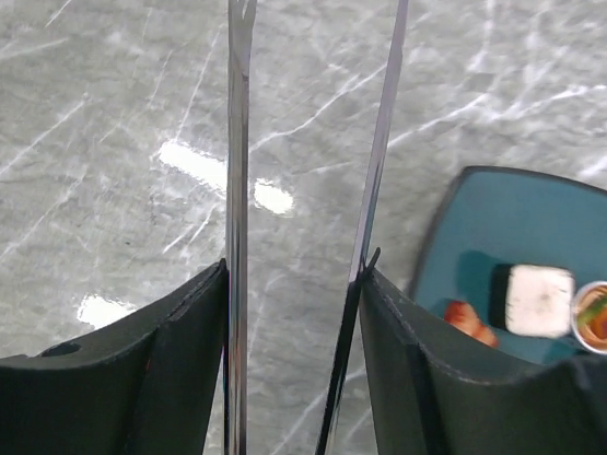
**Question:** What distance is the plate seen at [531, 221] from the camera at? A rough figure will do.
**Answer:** 10 in from the camera.

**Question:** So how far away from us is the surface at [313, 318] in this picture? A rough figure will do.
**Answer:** That's 11 in.

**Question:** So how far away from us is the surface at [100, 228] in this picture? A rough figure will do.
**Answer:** About 10 in.

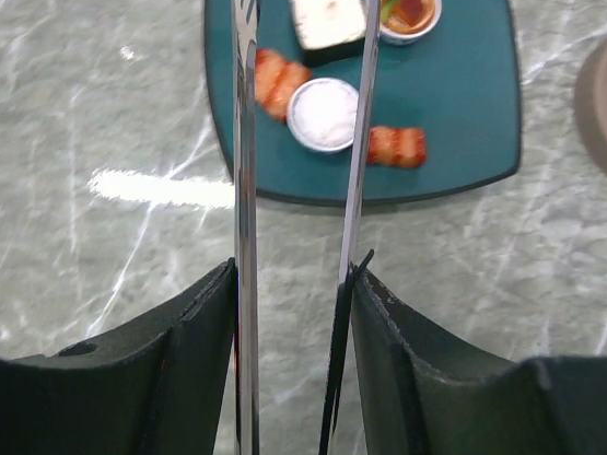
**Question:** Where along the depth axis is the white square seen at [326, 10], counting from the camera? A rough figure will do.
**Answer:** Estimated at 9 in.

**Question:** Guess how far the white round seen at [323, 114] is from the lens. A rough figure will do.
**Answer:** Depth: 9 in.

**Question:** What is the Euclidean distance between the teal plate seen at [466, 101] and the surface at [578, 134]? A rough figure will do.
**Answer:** It's about 3 in.

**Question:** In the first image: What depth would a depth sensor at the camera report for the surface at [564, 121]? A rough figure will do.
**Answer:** I'd estimate 11 in.

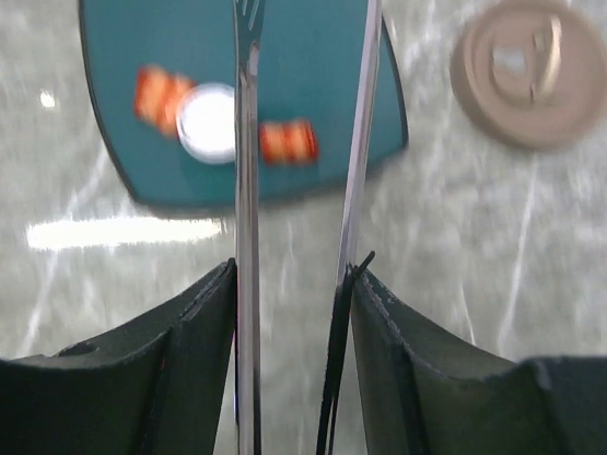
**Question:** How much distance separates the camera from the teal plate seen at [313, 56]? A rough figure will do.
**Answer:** Maybe 11 in.

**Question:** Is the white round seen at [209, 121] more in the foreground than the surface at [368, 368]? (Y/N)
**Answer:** N.

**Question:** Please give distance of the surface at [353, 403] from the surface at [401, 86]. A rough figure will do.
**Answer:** Around 8 in, point to point.

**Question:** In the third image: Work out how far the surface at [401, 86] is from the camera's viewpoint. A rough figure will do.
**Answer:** Roughly 11 in from the viewpoint.

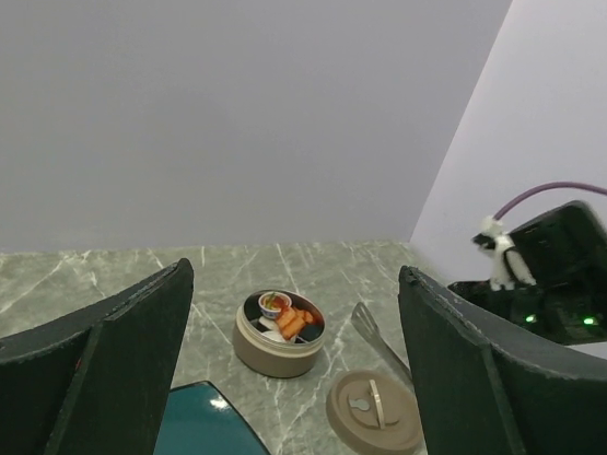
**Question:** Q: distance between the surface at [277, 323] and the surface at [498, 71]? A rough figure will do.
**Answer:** 27 in

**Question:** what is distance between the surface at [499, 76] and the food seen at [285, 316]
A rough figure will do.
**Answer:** About 26 in apart.

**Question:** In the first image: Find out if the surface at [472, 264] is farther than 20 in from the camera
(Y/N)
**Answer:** N.

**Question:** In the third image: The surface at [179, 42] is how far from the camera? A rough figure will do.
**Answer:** I'd estimate 10 in.

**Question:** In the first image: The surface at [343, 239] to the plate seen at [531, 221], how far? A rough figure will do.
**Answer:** Close to 5 in.

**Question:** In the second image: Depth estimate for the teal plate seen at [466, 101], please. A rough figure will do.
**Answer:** 10 in from the camera.

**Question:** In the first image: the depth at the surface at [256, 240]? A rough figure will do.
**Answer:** About 10 in.

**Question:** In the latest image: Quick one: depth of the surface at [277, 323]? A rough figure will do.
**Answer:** Its depth is about 21 in.

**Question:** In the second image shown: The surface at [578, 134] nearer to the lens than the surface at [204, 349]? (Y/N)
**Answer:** N.

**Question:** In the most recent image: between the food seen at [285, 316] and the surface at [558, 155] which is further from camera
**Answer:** The surface at [558, 155] is deeper.

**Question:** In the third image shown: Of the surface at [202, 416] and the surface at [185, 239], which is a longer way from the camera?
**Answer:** The surface at [185, 239] is farther.

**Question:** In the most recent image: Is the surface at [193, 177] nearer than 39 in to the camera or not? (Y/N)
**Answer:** Y.

